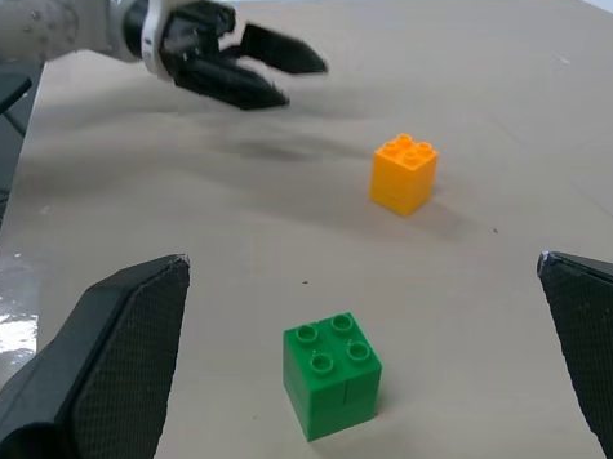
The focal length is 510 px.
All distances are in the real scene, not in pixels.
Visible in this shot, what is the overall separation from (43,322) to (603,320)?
0.841 feet

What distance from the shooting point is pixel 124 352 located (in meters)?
0.07

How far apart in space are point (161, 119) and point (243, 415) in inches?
11.22

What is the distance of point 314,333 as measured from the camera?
0.21 meters

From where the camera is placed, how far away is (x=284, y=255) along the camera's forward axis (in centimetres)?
29.9

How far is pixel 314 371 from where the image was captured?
7.75 inches

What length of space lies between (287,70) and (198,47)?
0.280 feet

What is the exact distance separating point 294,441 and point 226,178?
0.652 ft

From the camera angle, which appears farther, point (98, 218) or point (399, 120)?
point (399, 120)

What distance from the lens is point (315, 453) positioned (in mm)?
210

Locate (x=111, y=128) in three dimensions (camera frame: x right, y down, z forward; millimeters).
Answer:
(-158, -82, 412)

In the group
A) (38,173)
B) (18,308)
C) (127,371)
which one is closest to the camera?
(127,371)

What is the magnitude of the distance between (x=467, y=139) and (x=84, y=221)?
298 mm

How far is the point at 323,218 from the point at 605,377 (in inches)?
9.94

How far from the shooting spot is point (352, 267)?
293 millimetres

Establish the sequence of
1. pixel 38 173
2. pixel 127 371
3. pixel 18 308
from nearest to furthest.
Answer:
pixel 127 371, pixel 18 308, pixel 38 173

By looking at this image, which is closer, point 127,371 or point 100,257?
point 127,371

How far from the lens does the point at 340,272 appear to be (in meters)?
0.29

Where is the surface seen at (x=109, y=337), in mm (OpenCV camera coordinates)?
(-26, 14, 68)

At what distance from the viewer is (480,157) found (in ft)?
1.30

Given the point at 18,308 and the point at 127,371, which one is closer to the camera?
the point at 127,371

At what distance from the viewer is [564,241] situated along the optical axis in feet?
1.05

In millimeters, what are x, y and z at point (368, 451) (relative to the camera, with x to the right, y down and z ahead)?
(26, 92, 211)
